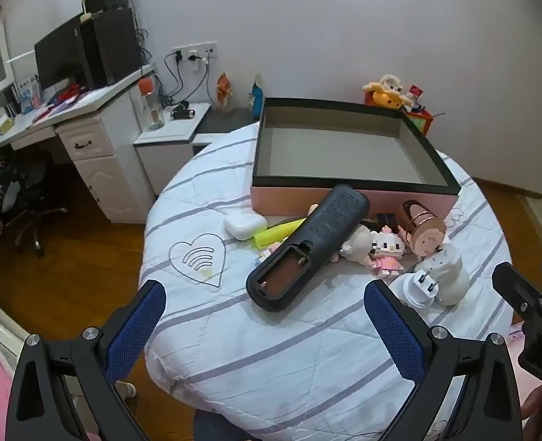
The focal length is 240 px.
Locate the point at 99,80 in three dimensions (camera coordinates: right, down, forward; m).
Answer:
(-0.773, -0.629, 0.733)

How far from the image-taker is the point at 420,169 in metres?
0.349

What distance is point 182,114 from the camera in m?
1.046

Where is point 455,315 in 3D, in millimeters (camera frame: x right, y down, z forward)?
(209, 108, 194)

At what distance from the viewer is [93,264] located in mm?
1031

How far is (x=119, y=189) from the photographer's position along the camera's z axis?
0.996m

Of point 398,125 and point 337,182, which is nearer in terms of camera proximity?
point 337,182

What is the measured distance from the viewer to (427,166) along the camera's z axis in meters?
0.327

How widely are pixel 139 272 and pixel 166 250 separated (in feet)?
3.107

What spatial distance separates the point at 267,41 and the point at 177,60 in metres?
0.478

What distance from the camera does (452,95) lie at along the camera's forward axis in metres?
0.984

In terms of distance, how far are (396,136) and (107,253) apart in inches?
53.98

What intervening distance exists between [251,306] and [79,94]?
128.6cm

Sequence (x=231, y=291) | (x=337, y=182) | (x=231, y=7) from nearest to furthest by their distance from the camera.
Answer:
(x=231, y=291)
(x=337, y=182)
(x=231, y=7)

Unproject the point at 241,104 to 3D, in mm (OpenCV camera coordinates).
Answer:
(-157, -640, 1204)

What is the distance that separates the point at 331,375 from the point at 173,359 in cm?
14.7

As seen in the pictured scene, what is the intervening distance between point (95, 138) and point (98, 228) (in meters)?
0.669

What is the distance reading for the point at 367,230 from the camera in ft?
0.777

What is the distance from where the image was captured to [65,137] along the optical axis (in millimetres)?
723

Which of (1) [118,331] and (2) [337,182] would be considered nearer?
(1) [118,331]

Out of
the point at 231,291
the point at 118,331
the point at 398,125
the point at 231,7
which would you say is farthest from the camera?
the point at 231,7

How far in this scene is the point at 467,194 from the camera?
0.321 m
